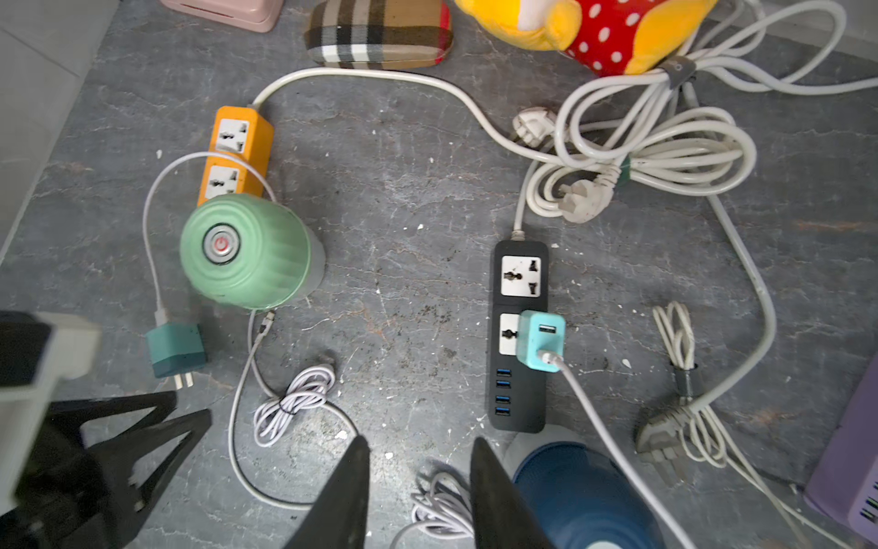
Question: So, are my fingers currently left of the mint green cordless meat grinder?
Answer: no

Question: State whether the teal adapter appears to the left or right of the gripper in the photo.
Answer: right

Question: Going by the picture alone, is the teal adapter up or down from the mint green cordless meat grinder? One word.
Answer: down

